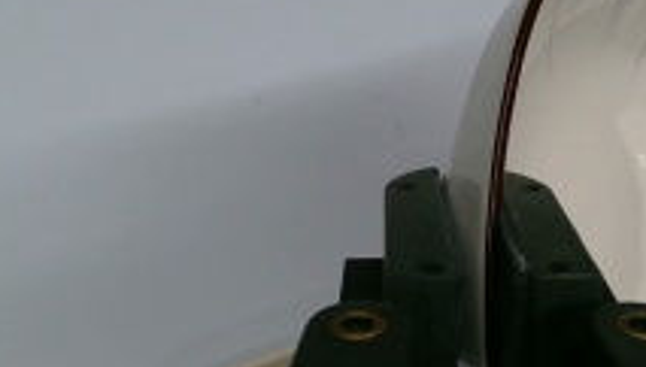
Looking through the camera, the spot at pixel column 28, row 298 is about 250 mm away.
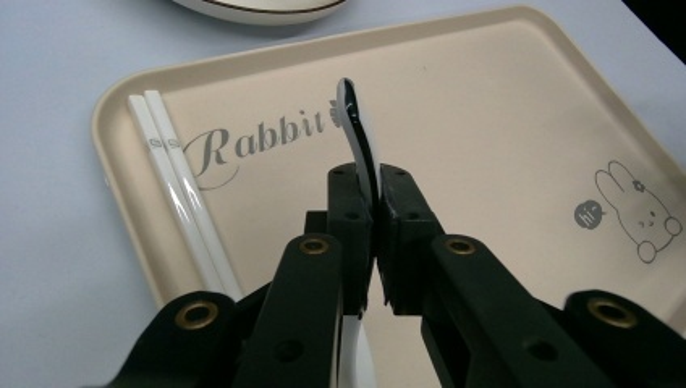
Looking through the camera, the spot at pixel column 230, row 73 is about 200 mm away.
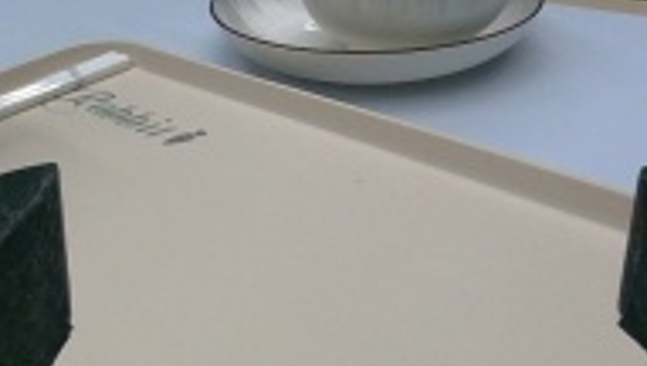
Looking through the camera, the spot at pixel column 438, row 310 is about 231 mm away.
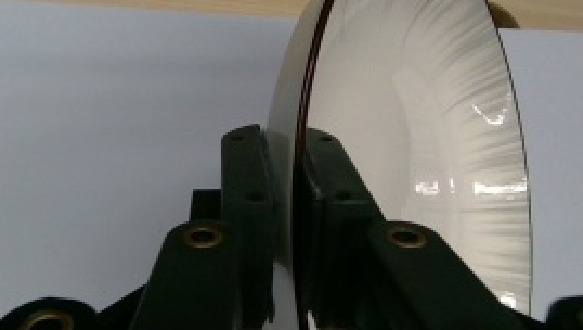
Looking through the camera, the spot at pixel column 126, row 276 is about 195 mm away.
